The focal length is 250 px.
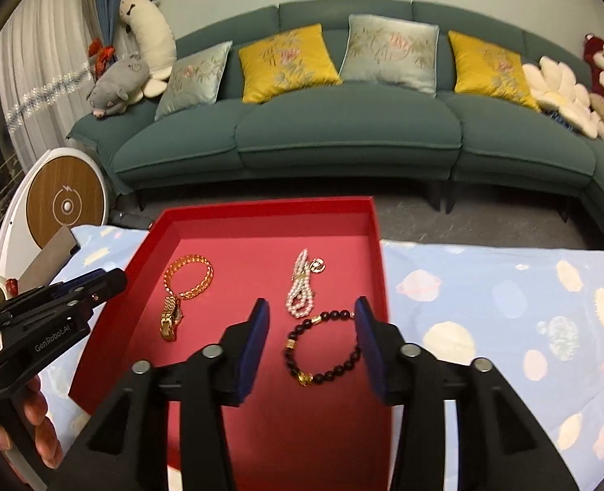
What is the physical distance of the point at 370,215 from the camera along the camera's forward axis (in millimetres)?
229

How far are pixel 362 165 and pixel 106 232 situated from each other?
688mm

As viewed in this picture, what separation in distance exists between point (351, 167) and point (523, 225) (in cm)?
75.3

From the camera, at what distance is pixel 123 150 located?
34.47 inches

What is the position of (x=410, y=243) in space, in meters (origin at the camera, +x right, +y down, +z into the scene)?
(0.113, -0.001, 0.246)

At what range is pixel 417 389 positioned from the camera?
57 millimetres

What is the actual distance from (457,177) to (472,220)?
0.661 feet

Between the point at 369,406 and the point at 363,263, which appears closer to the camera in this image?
the point at 369,406

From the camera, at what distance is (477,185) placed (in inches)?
35.66

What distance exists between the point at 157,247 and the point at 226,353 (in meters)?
0.23

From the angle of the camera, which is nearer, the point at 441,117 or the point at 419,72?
the point at 441,117

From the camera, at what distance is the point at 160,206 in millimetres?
1165

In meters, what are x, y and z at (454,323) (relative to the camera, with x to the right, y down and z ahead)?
(0.126, 0.066, 0.174)

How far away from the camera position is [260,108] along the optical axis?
0.79 m

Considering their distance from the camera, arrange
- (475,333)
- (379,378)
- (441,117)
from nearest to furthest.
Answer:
1. (379,378)
2. (475,333)
3. (441,117)

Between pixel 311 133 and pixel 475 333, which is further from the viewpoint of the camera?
pixel 311 133

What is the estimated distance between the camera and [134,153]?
84.5 centimetres

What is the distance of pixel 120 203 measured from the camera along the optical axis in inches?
49.11

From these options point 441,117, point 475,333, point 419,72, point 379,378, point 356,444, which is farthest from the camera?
point 419,72

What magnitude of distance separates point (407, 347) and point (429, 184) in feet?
2.96

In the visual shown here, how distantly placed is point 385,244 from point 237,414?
208mm

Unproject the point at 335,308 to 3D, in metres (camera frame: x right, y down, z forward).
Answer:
(0.028, 0.054, 0.207)

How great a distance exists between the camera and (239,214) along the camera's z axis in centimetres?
26.1
